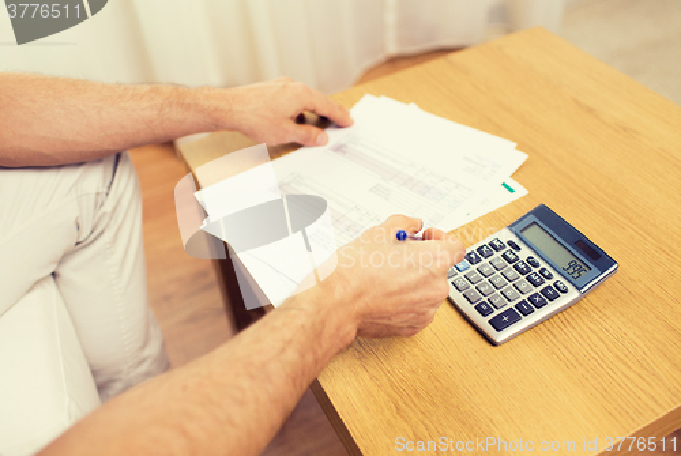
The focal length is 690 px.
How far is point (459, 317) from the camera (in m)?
0.548
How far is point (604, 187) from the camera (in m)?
0.624
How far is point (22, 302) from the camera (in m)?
0.660
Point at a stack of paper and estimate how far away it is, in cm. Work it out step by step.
Pixel: (383, 183)
Edge pixels: (214, 221), (511, 142)
Size in the image = sqrt((511 - 214)**2 + (221 - 142)**2) = 307 px
True size ~ 29.0 cm
Depth = focal length * true size / size in the image = 690 * 29.0 / 307 = 65.2 cm
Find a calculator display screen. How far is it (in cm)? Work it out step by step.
Pixel: (555, 251)
Edge pixels: (525, 228), (583, 274)
Size in the image = sqrt((583 - 525)**2 + (274 - 228)**2) = 74 px
True size ~ 6.0 cm
Depth = focal length * true size / size in the image = 690 * 6.0 / 74 = 55.9 cm
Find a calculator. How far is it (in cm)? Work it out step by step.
Pixel: (526, 275)
Edge pixels: (455, 305), (594, 244)
Size in the image = sqrt((594 - 455)**2 + (305 - 244)**2) = 152 px
True size ~ 12.0 cm
Depth = focal length * true size / size in the image = 690 * 12.0 / 152 = 54.5 cm
